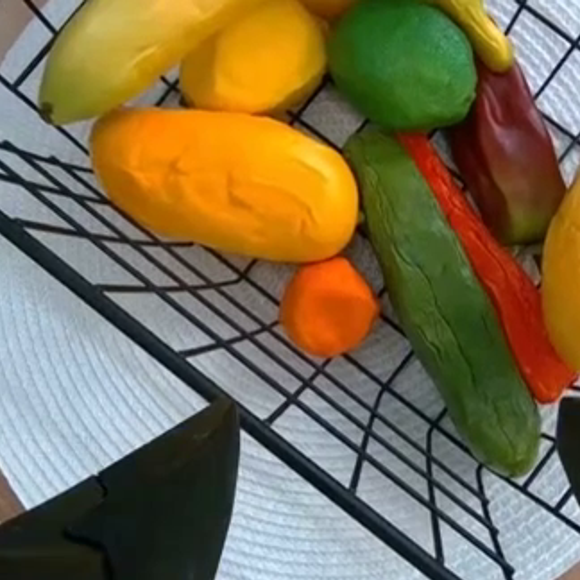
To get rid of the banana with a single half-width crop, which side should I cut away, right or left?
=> left
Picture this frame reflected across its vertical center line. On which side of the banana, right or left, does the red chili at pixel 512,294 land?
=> left
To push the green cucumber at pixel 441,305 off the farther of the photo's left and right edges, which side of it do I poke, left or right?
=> right
